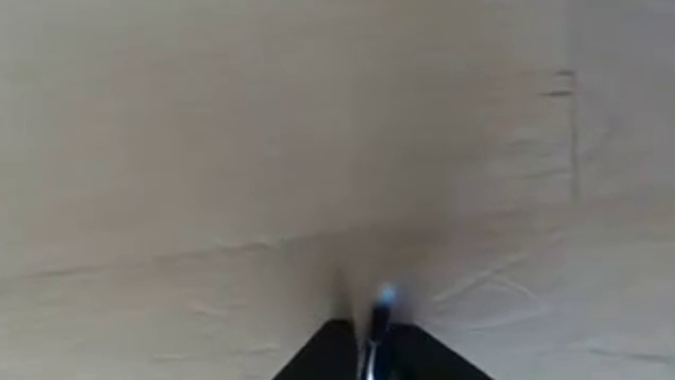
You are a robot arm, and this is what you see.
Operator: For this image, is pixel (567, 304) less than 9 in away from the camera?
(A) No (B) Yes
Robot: B
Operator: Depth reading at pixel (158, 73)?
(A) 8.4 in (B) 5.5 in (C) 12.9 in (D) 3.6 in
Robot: D
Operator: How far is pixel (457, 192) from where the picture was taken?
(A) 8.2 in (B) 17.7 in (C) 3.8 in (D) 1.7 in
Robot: C
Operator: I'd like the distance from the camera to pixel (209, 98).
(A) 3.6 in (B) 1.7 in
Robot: A
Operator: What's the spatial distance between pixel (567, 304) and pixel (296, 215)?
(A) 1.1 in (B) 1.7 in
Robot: B
